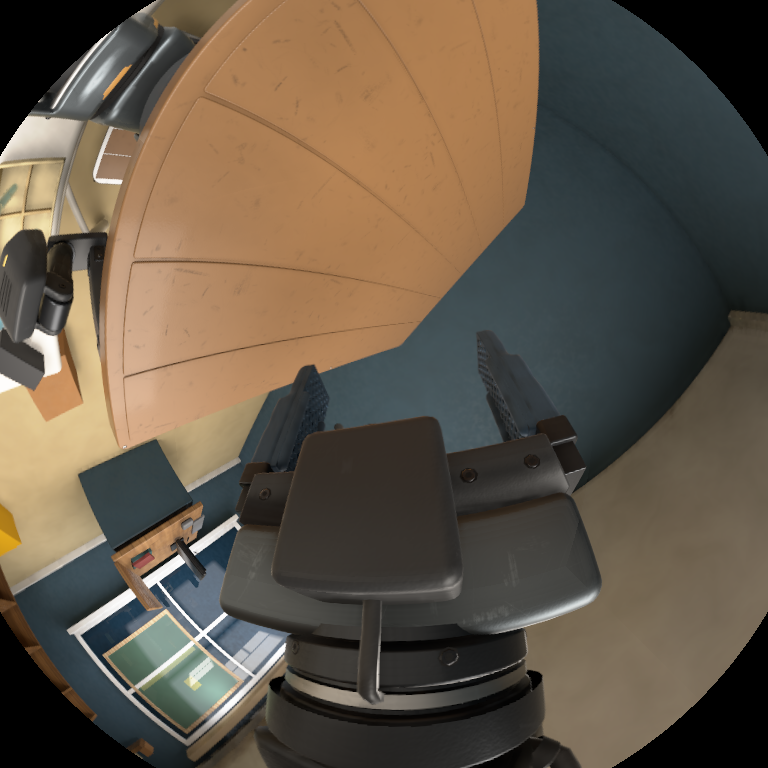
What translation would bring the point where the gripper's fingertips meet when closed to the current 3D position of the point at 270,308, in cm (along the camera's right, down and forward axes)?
(-11.3, -6.0, 7.0)

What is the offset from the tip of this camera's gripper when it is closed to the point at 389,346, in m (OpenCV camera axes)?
(0.007, -0.091, 0.564)

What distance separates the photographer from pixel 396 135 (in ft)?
0.48

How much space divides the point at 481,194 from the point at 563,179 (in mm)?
2072

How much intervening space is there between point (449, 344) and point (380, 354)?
0.63 m

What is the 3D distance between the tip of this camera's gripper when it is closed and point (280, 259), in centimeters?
13.0

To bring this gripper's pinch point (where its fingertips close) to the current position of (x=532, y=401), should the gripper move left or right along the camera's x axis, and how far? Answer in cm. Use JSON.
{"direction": "right", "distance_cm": 4.8}

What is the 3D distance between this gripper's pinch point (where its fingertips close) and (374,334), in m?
0.39

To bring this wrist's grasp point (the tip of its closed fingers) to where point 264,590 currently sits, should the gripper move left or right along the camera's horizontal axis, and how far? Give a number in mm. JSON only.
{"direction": "left", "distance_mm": 37}

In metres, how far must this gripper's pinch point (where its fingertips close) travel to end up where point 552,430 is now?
0.10

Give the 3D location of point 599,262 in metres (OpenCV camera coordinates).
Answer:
(1.639, -0.924, 1.435)

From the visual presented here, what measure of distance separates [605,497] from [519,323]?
5.246 ft

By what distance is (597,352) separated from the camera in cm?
161.8

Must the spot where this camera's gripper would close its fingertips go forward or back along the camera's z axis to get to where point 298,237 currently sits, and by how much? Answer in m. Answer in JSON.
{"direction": "forward", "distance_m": 0.024}

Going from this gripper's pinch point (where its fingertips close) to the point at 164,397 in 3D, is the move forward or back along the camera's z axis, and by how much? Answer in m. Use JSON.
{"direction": "forward", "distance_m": 0.027}

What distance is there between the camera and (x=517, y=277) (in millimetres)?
1758

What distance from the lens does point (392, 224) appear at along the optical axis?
0.856 feet

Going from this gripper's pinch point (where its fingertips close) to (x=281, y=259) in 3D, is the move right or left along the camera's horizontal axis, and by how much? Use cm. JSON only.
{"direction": "left", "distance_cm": 9.0}

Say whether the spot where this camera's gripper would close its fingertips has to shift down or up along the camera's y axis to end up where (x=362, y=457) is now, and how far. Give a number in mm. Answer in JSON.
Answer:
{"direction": "down", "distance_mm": 24}

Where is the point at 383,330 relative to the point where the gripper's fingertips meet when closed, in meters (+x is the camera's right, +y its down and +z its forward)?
(-0.009, -0.103, 0.405)
